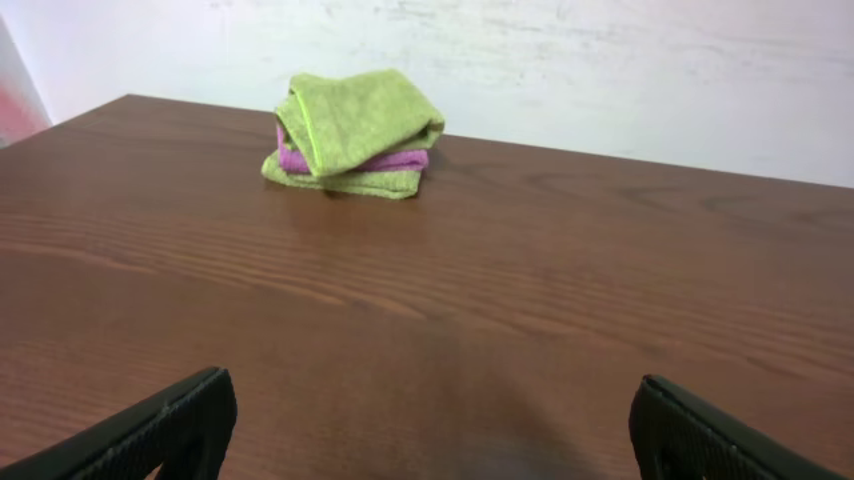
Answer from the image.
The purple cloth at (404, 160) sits 38.6 cm from the gripper's fingertips.
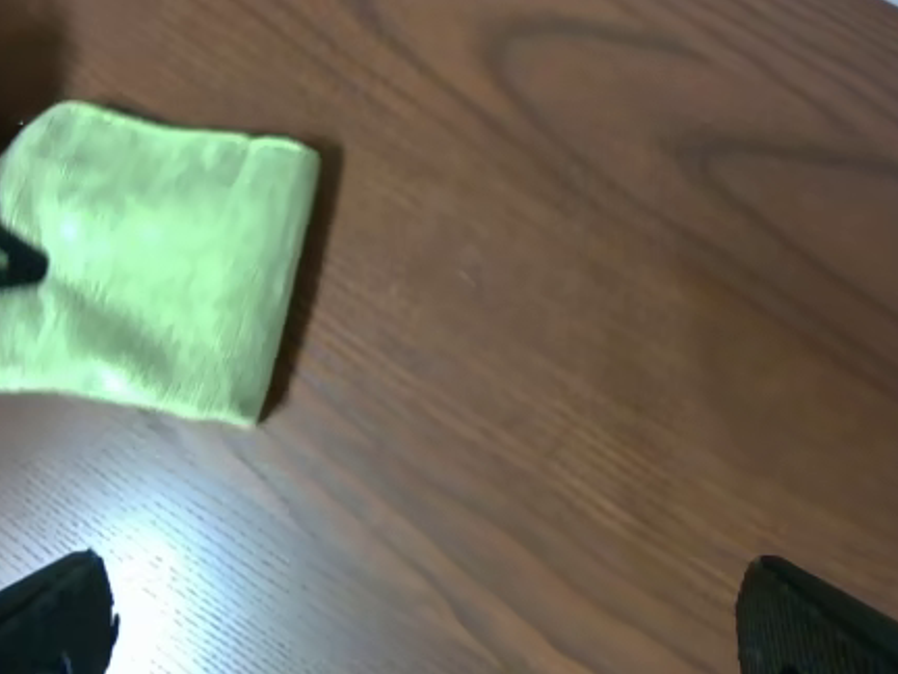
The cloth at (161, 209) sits 27.3 cm from the gripper's fingertips.
